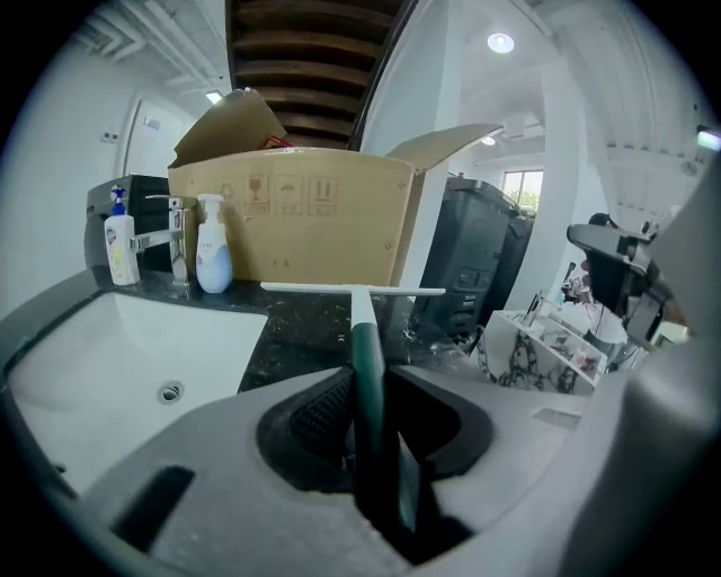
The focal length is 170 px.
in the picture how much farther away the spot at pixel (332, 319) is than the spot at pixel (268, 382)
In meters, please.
0.127 meters
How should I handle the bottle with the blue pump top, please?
Keep it upright and avoid pressing the pump.
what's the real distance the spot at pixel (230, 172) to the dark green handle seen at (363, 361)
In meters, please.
0.359 meters
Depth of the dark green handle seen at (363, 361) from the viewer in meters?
0.108 meters
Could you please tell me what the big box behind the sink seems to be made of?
It seems to be made of brown cardboard.
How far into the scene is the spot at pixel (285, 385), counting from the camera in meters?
0.076 meters
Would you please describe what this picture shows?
A gripper holds a T-shaped tool with a dark green handle over a dark countertop, with a white sink, a faucet, two pump bottles and an open box nearby.
